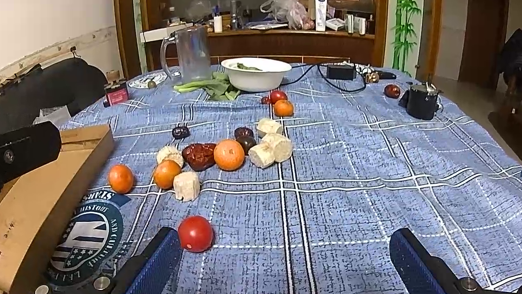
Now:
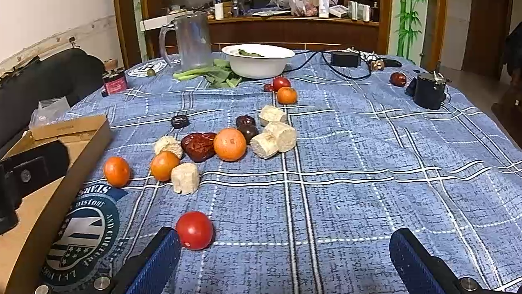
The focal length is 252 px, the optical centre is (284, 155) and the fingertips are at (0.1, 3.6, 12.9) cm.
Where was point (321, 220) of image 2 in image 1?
[314, 225]
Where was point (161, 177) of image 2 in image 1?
[163, 184]
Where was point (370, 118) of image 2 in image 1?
[363, 129]
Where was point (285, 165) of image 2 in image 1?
[281, 174]
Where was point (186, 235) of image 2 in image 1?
[188, 238]
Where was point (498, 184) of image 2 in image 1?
[488, 190]
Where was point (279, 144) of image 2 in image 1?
[276, 154]
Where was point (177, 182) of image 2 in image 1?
[179, 189]
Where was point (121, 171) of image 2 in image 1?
[125, 178]
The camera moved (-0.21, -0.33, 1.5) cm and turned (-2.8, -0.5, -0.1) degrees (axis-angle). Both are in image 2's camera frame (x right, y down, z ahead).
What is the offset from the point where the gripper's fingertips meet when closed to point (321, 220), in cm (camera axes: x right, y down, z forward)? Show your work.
In image 1: (314, 225)
Lens distortion: small
With the camera's turn undone = (314, 225) rotated by (2.8, 0.5, 0.1) degrees = (316, 212)
Parallax in y = 212 - 220 = -8 px, too small to triangulate
Estimated depth: about 20.6 cm
Right of the camera = (x - centre x) * depth / focal length = (321 - 284) * 20.6 / 252 = 3.0 cm
Down from the camera = (y - centre y) * depth / focal length = (220 - 155) * 20.6 / 252 = 5.3 cm
Offset = (right, down, depth) - fingertips = (3.0, 5.3, 20.6) - (0.1, 3.6, 12.9) = (2.9, 1.7, 7.7) cm
Would closing now pinch that exact spot? no
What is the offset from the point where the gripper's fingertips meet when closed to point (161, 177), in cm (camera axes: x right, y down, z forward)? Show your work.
In image 1: (163, 184)
Lens distortion: too large to triangulate
Estimated depth: about 23.5 cm
Right of the camera: about -12.7 cm
Down from the camera: about 2.2 cm
Offset = (right, down, depth) - fingertips = (-12.7, 2.2, 23.5) - (0.1, 3.6, 12.9) = (-12.8, -1.4, 10.6) cm
Would closing now pinch that exact spot? no
